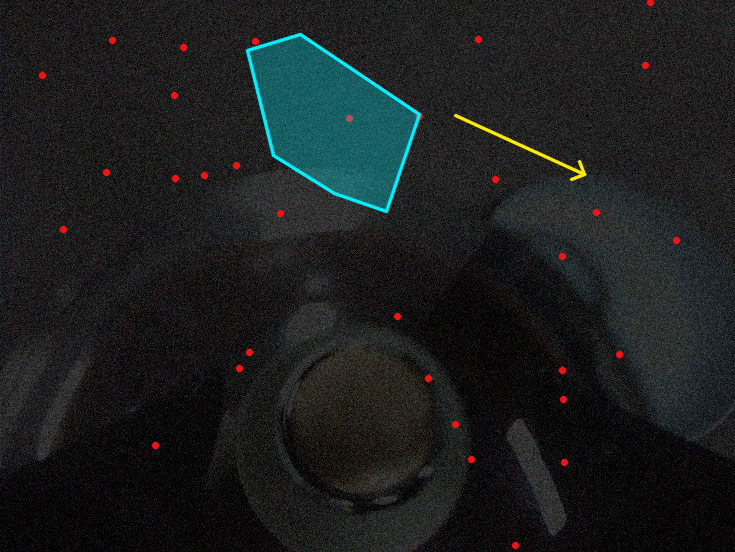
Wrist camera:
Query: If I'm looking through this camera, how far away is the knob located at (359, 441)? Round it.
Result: 5 inches.
